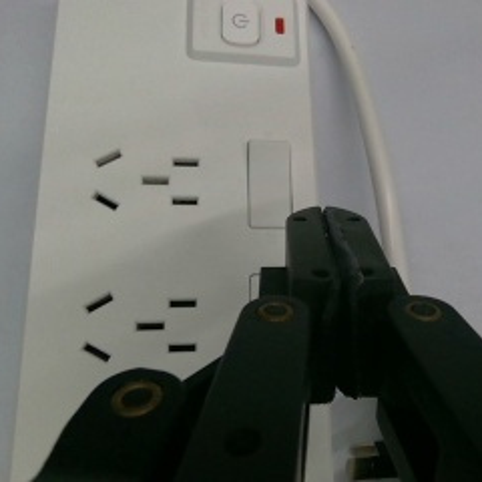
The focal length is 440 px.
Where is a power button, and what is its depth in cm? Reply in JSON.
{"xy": [244, 37], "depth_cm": 15.0}
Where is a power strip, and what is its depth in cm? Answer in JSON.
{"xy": [175, 181], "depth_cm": 13.6}
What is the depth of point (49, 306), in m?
0.122
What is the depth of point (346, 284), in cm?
8.4
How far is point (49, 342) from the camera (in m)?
0.120
